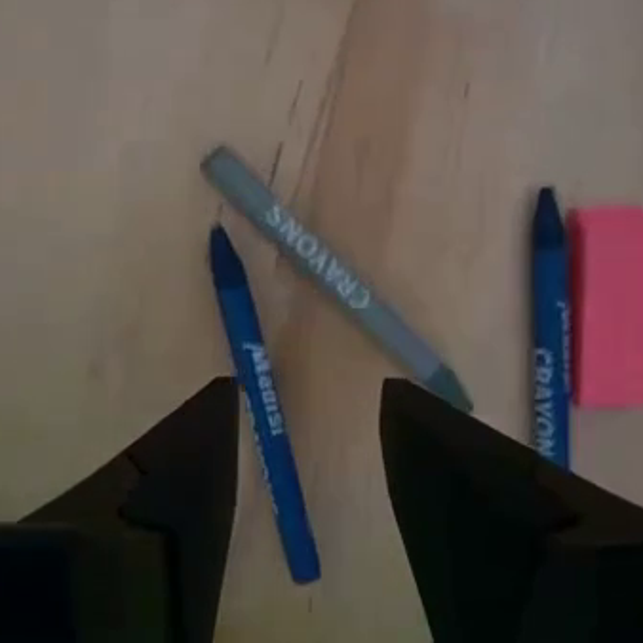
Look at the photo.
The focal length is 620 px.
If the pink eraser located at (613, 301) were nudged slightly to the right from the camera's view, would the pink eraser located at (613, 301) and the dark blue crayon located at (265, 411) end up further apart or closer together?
further apart
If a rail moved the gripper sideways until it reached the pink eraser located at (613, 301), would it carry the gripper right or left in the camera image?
right
